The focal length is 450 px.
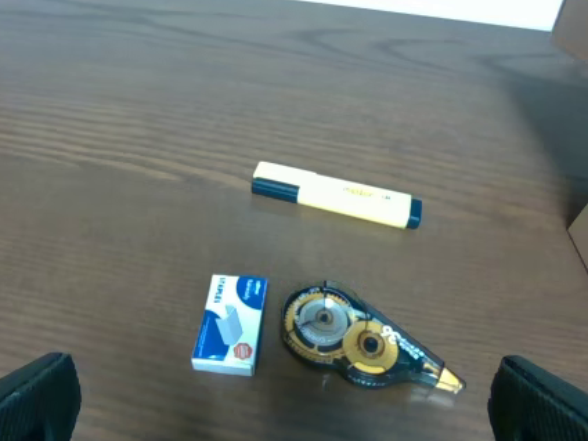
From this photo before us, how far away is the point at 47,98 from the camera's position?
374 mm

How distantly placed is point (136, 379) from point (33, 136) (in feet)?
0.74

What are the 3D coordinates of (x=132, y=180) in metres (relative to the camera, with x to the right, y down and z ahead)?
(-0.115, -0.029, 0.317)

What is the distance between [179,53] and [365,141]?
0.21m

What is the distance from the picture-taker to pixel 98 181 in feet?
1.03

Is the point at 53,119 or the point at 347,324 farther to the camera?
the point at 53,119

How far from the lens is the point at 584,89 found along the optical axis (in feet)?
1.51

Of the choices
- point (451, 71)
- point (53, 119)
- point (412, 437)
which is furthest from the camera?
point (451, 71)

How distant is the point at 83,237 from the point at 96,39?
27.2 centimetres

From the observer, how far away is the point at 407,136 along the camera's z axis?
37.8 cm

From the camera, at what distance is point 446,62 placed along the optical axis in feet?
1.56

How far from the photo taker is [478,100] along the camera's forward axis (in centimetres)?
42.7

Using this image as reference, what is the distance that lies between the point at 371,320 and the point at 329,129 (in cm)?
18.9

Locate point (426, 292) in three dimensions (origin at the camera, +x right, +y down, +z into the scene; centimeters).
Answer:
(8.0, 4.3, 27.2)

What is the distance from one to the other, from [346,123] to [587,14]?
0.18m

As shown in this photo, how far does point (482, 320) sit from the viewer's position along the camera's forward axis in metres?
0.26

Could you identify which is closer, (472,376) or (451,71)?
(472,376)

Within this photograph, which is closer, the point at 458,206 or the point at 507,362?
the point at 507,362

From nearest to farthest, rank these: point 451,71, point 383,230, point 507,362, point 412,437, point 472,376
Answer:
point 507,362 < point 412,437 < point 472,376 < point 383,230 < point 451,71

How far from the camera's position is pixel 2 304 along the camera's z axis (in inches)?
9.51

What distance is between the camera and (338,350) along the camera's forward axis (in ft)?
0.76

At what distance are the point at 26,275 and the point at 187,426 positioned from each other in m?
0.13

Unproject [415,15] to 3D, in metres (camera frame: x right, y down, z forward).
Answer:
(0.149, -0.250, 0.551)
